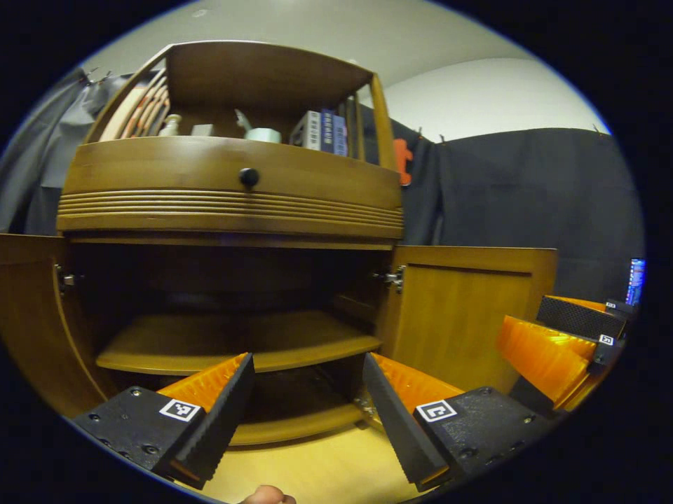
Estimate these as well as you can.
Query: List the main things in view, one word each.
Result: Cabinet, books, curtains, grippers, drawer, doors, shelves, knob, wall
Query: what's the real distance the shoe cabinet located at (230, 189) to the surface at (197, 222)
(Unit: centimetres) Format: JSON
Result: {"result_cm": 5.8}
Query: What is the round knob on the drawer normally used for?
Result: It is used to pull the drawer open and push it closed.
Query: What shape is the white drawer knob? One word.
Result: Black
